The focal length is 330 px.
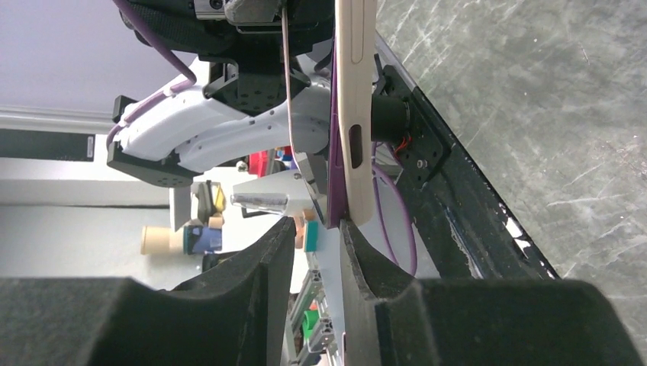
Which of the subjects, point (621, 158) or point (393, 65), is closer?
point (621, 158)

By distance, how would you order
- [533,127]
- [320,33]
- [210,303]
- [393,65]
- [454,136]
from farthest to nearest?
[393,65] → [454,136] → [533,127] → [320,33] → [210,303]

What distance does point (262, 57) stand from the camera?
272 millimetres

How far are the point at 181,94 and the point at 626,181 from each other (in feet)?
1.224

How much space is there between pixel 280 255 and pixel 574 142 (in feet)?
0.818

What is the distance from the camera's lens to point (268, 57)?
0.898 feet

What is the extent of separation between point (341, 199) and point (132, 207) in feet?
11.356

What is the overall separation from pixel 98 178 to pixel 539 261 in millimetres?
3378

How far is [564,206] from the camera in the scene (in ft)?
0.828

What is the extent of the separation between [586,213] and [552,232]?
1.19 inches

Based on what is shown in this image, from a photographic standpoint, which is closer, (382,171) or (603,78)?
(603,78)

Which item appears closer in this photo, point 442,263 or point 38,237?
point 442,263

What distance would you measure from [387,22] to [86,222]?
3.317m

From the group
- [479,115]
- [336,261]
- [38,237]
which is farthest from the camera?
[38,237]

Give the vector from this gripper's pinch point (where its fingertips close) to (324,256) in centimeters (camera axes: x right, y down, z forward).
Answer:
(-0.5, 15.4, 61.2)

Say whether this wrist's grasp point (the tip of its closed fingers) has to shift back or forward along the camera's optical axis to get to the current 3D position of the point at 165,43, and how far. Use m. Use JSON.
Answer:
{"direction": "forward", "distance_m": 0.086}

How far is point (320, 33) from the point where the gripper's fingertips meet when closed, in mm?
102

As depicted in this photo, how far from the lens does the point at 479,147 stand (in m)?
0.335

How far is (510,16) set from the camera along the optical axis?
0.302m

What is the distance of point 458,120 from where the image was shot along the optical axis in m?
0.365

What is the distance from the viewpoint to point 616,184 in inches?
8.66

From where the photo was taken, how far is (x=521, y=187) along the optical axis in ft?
0.946

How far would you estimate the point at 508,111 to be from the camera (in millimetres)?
303

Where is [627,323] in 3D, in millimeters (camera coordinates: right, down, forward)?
(193, 92, 212)

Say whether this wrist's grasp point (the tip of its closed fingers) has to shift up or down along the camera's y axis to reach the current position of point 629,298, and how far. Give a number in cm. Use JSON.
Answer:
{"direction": "down", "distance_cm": 5.7}

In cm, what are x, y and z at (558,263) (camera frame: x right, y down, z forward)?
(17.8, 6.4, 25.6)

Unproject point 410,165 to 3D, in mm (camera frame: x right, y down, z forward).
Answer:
(106, -20, 431)
